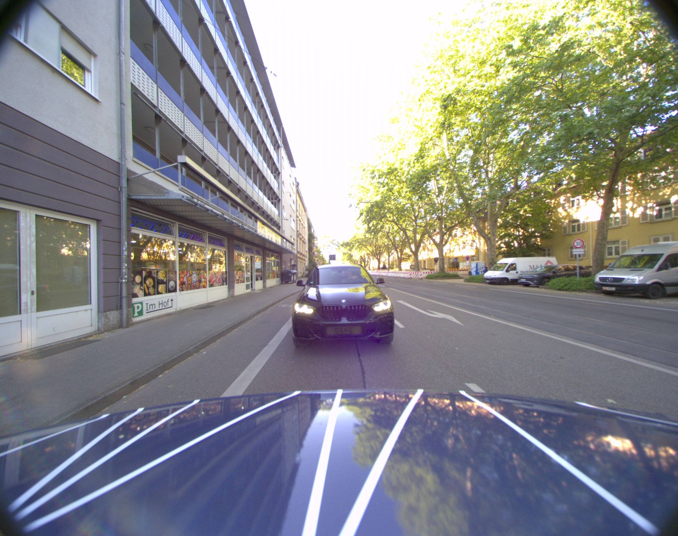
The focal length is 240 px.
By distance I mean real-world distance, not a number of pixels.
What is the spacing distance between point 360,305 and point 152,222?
7.03 metres

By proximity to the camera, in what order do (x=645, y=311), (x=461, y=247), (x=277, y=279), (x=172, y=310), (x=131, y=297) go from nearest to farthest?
1. (x=131, y=297)
2. (x=172, y=310)
3. (x=645, y=311)
4. (x=277, y=279)
5. (x=461, y=247)

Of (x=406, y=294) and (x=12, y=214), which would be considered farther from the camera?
(x=406, y=294)

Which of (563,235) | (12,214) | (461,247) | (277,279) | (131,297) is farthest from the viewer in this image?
(461,247)

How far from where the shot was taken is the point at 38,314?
4193 mm

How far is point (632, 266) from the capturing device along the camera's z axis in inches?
494

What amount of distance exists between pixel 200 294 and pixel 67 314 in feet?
15.4

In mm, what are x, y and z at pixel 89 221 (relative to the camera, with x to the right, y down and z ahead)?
(-5204, -1022, 4929)

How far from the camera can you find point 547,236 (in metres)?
28.1

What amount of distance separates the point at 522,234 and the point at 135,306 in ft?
121

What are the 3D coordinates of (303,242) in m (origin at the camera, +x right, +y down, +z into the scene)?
(-7.03, -5.38, 45.64)

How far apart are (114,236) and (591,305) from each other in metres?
15.9

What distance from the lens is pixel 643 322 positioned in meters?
6.66

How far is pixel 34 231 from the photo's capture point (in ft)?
13.6

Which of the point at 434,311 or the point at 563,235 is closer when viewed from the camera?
the point at 434,311

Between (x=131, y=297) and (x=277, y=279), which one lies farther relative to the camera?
(x=277, y=279)

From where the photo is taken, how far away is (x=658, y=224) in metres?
20.2

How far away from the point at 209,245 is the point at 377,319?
10681mm

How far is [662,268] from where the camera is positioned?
1069 centimetres

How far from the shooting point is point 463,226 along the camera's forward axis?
40425mm

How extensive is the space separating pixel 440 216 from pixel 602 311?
1115 inches

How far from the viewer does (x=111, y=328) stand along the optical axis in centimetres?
539

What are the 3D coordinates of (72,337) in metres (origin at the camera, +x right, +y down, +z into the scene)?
(-5.29, 1.32, 4.70)
